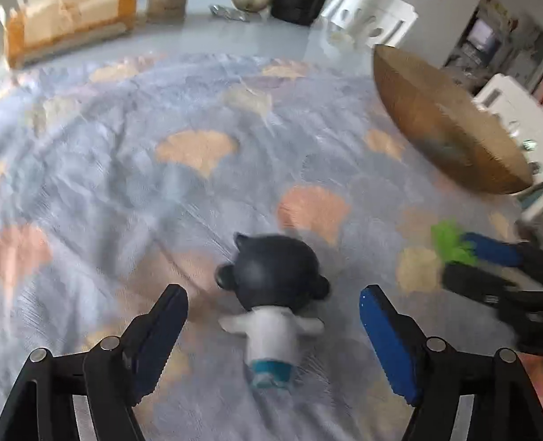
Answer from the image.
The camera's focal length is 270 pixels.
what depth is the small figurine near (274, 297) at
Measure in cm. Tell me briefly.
The camera sees the small figurine near (274, 297) at a depth of 11 centimeters.

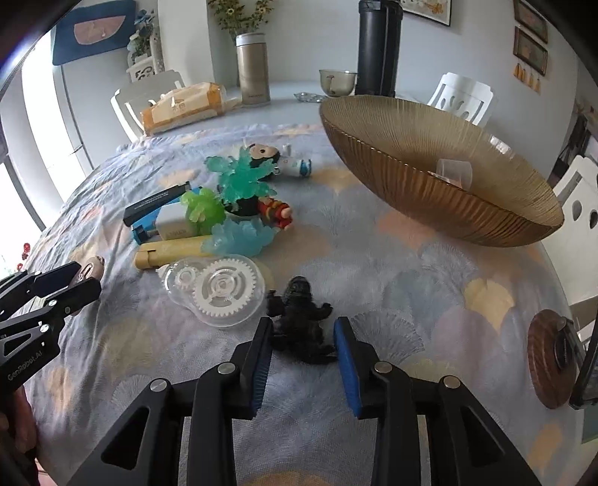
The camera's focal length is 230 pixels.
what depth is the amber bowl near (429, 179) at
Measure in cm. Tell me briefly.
The camera sees the amber bowl near (429, 179) at a depth of 10 centimeters.

